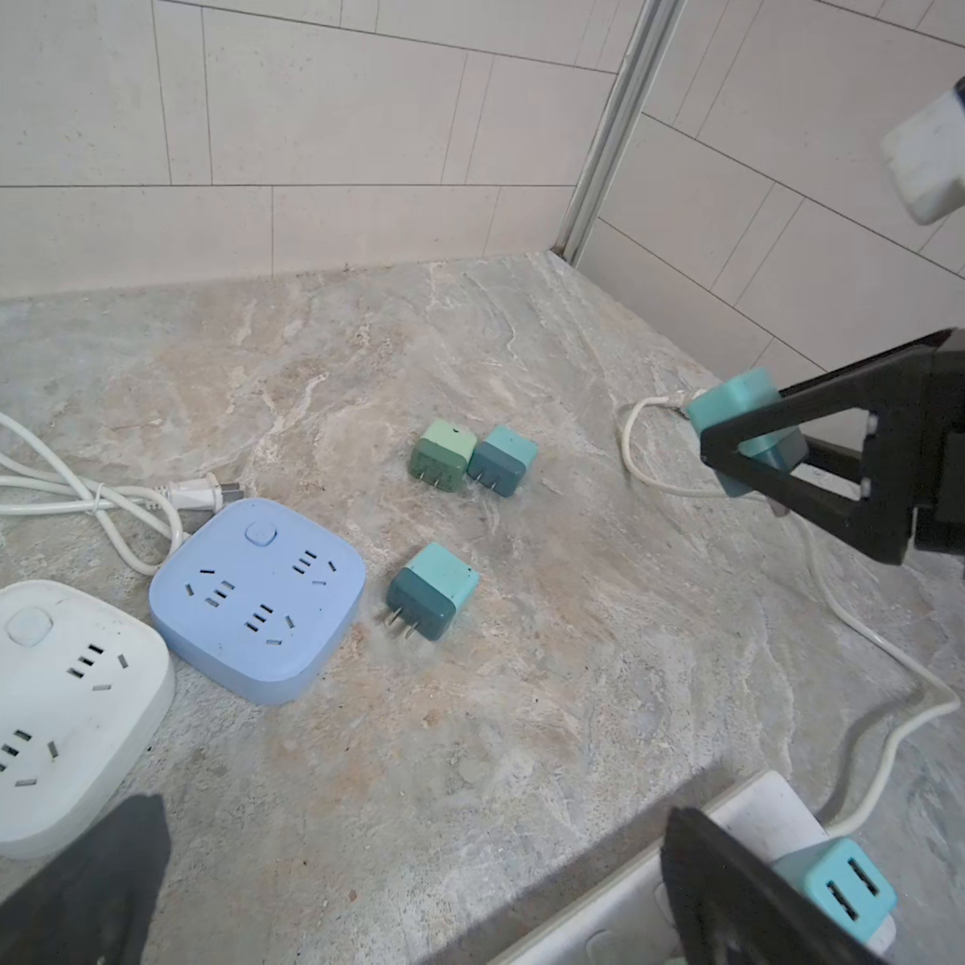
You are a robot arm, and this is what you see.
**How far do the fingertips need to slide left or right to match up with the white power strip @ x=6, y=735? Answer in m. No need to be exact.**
left 0.17 metres

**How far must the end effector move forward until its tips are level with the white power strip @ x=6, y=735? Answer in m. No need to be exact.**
approx. 0.10 metres

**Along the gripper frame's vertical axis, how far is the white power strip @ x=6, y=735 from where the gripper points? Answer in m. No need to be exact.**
down 0.09 metres

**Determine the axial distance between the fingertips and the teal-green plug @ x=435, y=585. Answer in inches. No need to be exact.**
approx. 8 inches

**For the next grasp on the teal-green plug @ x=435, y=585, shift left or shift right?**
right

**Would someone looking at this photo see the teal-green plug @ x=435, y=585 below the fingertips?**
no

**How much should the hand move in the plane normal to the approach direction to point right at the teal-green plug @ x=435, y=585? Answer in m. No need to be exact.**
right 0.01 metres and down 0.10 metres

